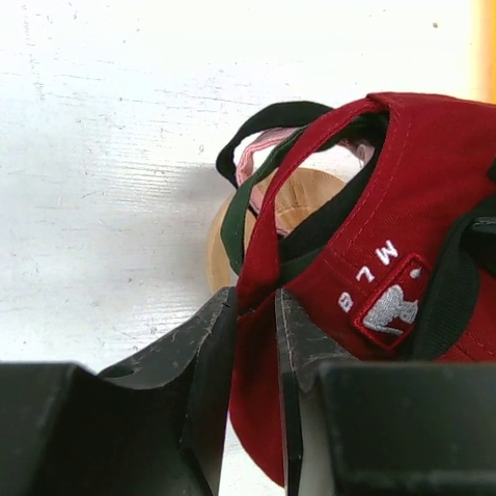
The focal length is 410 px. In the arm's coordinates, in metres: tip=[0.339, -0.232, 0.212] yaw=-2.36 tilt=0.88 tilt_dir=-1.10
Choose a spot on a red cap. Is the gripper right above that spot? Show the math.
Red cap: at (362, 290)
Going straight down, the gripper lands at: (255, 298)
Offset right in the image ≈ 0.023 m
Offset up in the image ≈ 0.007 m
Image right, in the arm's axes = (cos(yaw), sin(yaw)) = (cos(-2.36), sin(-2.36)) = (-0.710, -0.704)
Image up, in the arm's axes = (-sin(yaw), cos(yaw)) = (0.704, -0.710)
Move = offset right * image right + offset up * image up = 0.023 * (-0.710, -0.704) + 0.007 * (0.704, -0.710) = (-0.011, -0.021) m
Goal = tip + move = (0.339, -0.232) + (-0.011, -0.021) = (0.328, -0.253) m
Distance to move = sqrt((-0.011)^2 + (-0.021)^2) = 0.024 m
Lined up (within 0.02 m)? 0.024 >= 0.02, so no
